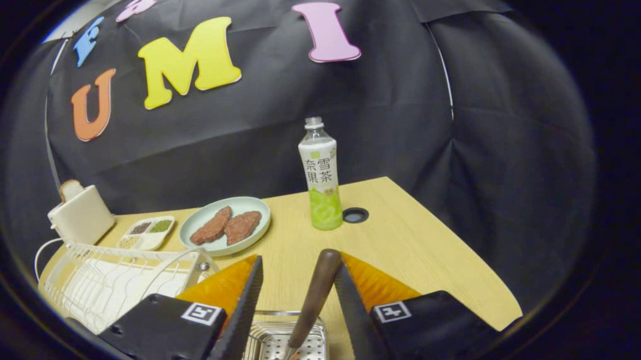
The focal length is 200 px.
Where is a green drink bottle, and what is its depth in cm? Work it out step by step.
Position in the image: (320, 176)
Edges: (306, 175), (337, 172)
Size in pixels = √((337 - 306)² + (175 - 172)²) = 31 px
Physical size ≈ 4.9 cm
Distance = focal length × physical size / size in pixels = 200 × 4.9 / 31 = 31.6 cm
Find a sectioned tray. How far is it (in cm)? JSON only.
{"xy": [145, 232], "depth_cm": 38.2}
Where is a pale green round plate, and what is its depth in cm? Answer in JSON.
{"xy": [254, 206], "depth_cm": 46.0}
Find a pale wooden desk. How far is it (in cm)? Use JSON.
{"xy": [425, 255], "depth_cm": 22.9}
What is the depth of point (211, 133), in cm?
56.1
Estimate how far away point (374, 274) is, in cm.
10.7
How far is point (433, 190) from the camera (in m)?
0.690
